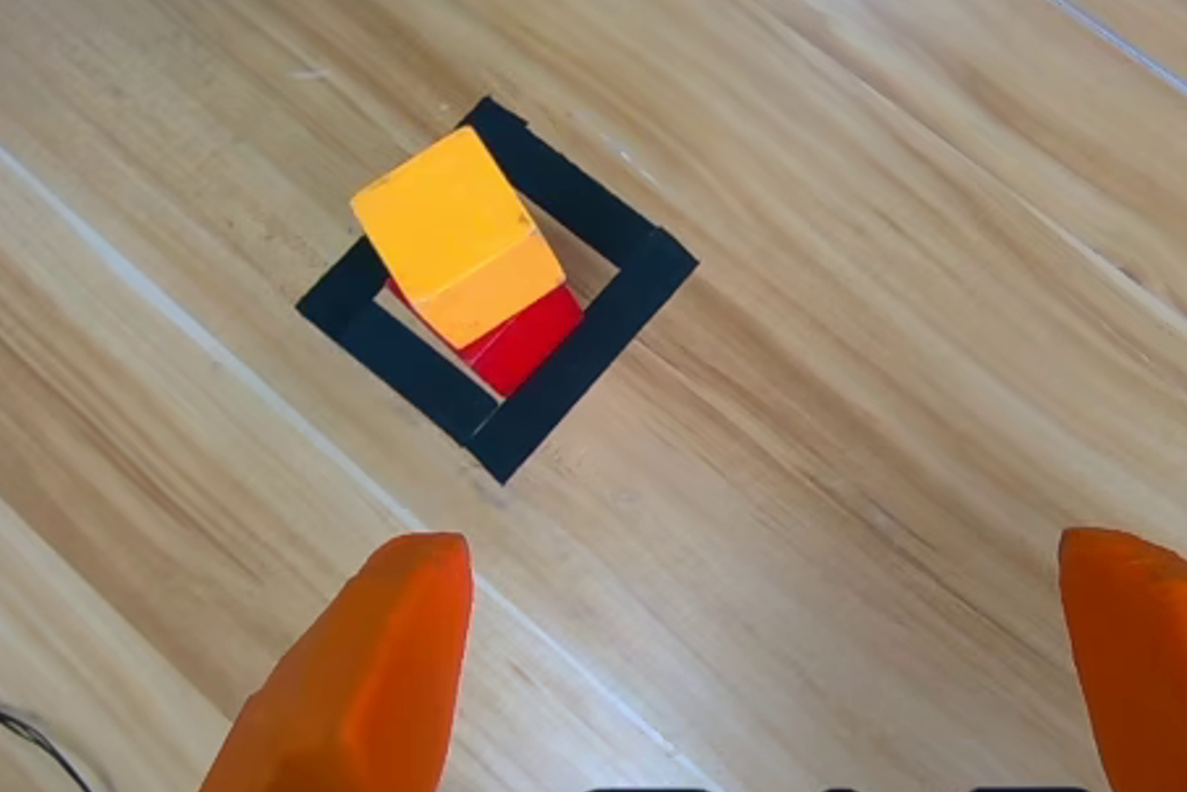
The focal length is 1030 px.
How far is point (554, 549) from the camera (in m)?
0.343
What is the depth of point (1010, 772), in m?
0.323
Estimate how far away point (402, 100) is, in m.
0.372
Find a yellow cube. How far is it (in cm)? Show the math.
Position in the image: (454, 237)
Opposite edges: (406, 161), (506, 318)
Span in pixels = √((506 − 406)² + (318 − 161)²) = 186 px
True span ≈ 5.0 cm
Depth = focal length × true span ÷ span in pixels = 1030 × 5.0 ÷ 186 = 27.7 cm
